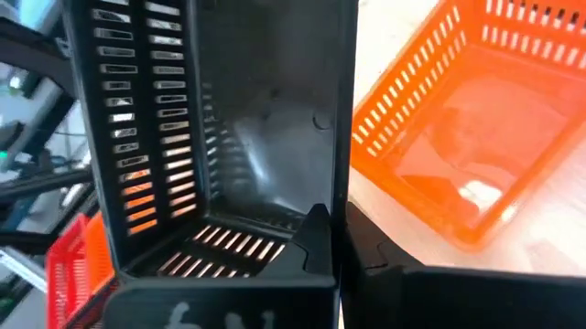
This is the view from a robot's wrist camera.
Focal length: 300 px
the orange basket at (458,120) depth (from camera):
24.1 cm
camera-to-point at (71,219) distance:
59.2 cm
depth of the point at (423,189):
24.1 cm
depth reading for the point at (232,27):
14.3 cm
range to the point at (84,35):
11.8 cm
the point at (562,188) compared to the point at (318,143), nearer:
the point at (318,143)
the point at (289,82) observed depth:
14.1 cm
